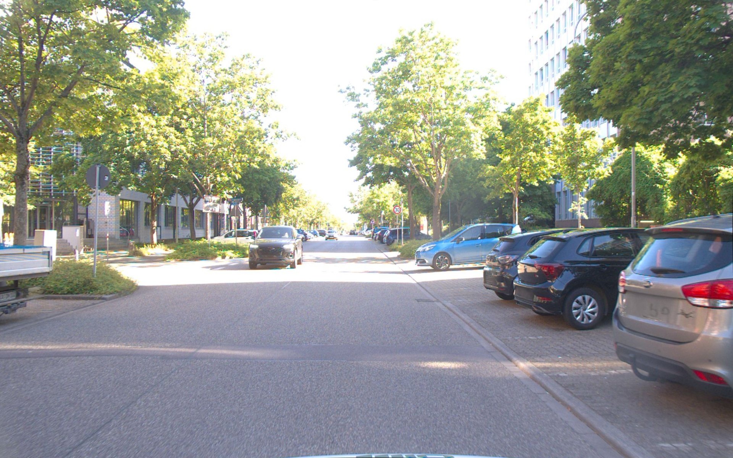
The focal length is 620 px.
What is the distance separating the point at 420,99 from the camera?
29.1 m

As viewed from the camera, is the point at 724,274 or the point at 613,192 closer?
the point at 724,274

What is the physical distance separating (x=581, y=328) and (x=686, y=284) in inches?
183

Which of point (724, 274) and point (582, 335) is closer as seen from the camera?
point (724, 274)

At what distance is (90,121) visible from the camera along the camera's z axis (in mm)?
20689

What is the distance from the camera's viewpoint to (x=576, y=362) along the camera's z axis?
23.6ft

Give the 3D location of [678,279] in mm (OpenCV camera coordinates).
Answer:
(2497, 421, 5029)

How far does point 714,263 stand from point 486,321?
222 inches

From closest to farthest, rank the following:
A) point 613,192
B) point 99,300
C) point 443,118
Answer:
point 99,300 → point 443,118 → point 613,192

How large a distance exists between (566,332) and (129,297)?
33.8 ft

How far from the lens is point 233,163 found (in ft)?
120

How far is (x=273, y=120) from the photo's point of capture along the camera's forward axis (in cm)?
3939

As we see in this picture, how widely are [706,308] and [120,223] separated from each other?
158ft

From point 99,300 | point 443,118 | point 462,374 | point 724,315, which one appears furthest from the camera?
point 443,118

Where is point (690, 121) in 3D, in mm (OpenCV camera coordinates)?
(7842, -2444, 15207)

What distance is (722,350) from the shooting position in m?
4.58

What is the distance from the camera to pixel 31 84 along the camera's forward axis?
18402 millimetres

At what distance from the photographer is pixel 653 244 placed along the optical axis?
569 centimetres

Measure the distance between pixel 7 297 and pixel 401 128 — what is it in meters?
29.3

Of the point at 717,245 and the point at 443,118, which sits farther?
the point at 443,118

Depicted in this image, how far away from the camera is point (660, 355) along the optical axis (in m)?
5.12

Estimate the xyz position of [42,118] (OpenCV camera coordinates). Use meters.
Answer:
(-10.49, -3.23, 19.62)

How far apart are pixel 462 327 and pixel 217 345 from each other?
12.9 feet
